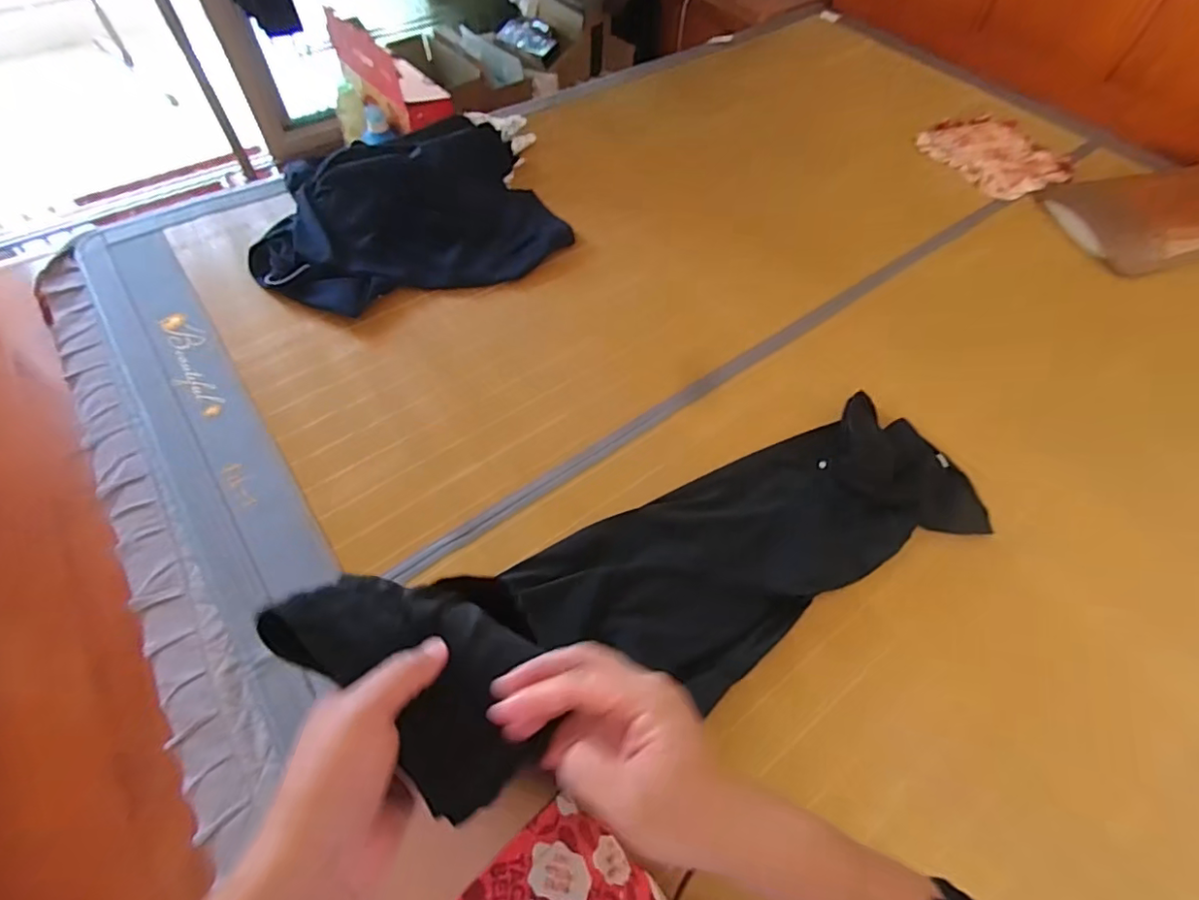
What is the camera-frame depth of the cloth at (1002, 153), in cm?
125.3
